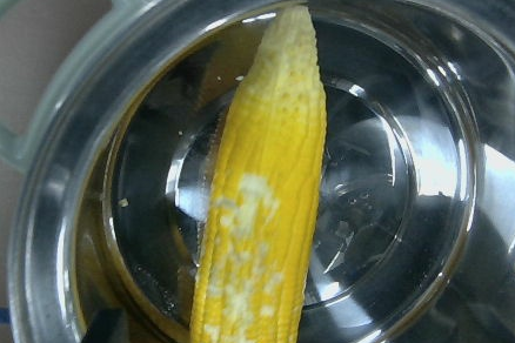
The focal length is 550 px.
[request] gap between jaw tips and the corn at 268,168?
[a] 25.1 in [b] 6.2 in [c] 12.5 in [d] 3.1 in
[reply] [d] 3.1 in
